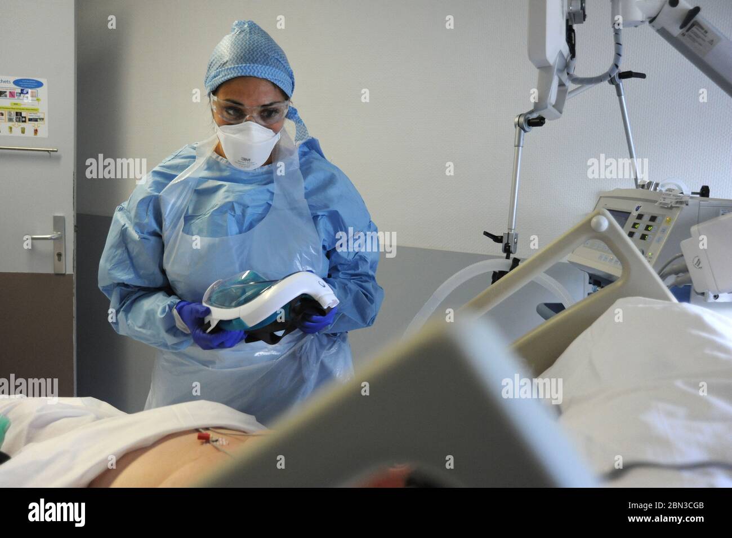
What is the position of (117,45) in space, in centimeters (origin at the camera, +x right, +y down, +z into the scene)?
(-114, -103, 264)

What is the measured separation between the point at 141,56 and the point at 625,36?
213 cm

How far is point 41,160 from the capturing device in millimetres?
2357

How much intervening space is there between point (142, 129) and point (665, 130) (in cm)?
232

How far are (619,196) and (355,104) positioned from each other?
1188 millimetres

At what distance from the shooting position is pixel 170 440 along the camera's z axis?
983 millimetres

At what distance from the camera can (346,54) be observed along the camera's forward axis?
2.52m

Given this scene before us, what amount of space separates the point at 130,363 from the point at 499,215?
183 cm

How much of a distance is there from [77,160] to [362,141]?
1388 millimetres

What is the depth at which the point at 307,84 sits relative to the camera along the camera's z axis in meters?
2.52

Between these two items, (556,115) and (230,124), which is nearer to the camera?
(230,124)

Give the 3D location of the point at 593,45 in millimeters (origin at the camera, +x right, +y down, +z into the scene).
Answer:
(972, -953, 2447)

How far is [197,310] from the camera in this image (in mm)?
1245

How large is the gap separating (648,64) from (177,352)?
223cm

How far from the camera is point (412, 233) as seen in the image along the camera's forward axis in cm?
257

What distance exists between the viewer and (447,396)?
1.32 ft

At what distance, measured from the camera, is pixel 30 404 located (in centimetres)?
119

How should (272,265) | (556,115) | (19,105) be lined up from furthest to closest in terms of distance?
(19,105) → (556,115) → (272,265)

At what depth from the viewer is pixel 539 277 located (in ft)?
6.86

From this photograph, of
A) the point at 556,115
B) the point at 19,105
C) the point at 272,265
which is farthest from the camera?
the point at 19,105

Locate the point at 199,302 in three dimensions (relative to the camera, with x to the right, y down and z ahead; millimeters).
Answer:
(-411, 82, 1410)

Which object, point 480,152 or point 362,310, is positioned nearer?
point 362,310

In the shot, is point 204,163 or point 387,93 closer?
point 204,163
